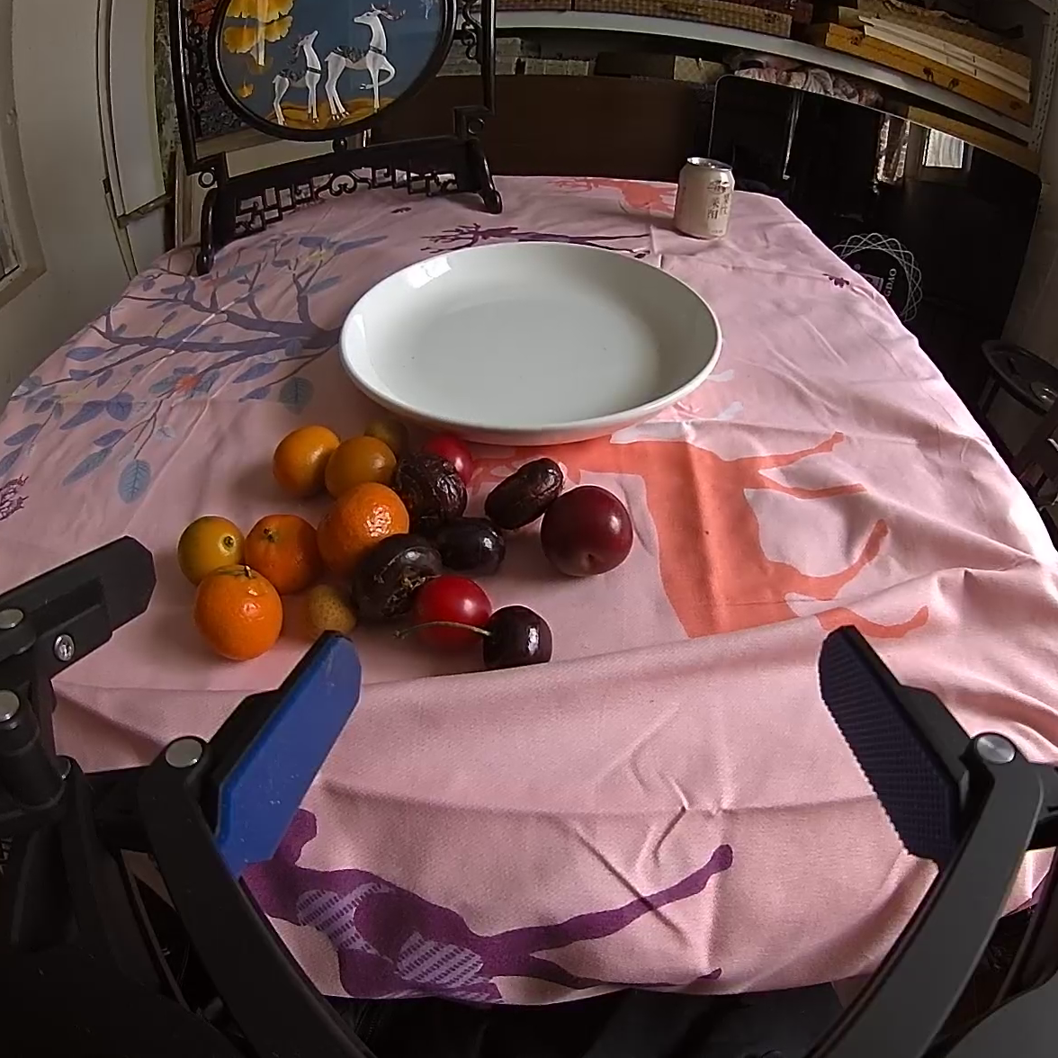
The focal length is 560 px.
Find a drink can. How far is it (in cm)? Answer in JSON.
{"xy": [706, 183], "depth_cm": 54.6}
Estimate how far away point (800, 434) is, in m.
0.33
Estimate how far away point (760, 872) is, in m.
0.15
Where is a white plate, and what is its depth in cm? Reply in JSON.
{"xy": [511, 341], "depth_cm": 37.7}
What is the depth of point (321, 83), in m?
0.48
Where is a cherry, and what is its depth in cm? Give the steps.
Position in the image: (452, 605)
Edges: (412, 607), (489, 618)
Span in the image = √((489 − 412)² + (618 − 607)²) = 78 px
True span ≈ 3.1 cm
Depth = focal length × true span / span in the image = 560 × 3.1 / 78 = 22.3 cm
